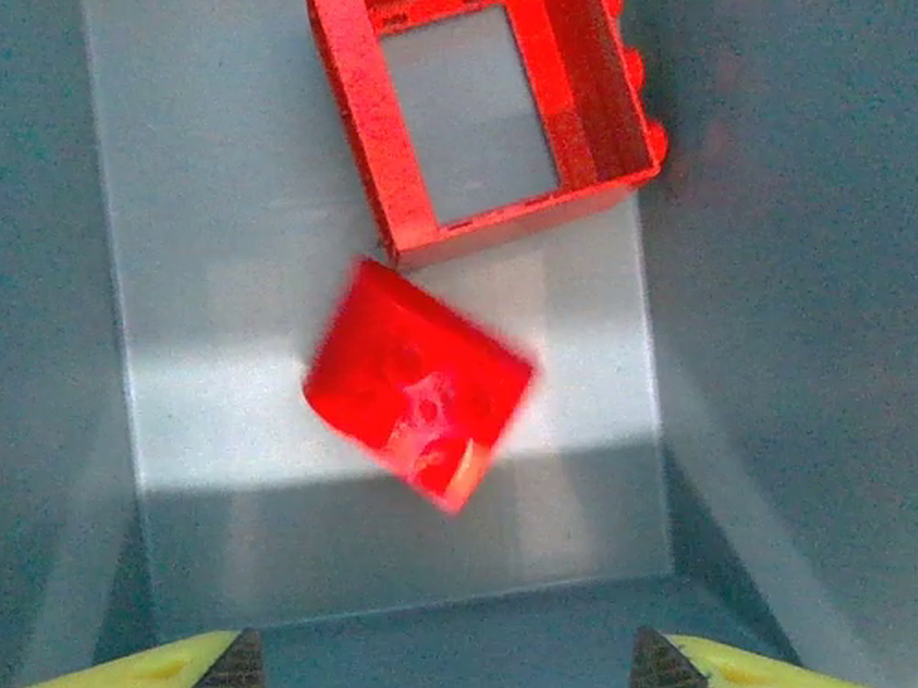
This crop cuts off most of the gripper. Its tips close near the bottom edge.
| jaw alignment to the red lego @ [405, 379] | left by 10mm, up by 7mm |
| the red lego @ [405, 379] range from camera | 157mm |
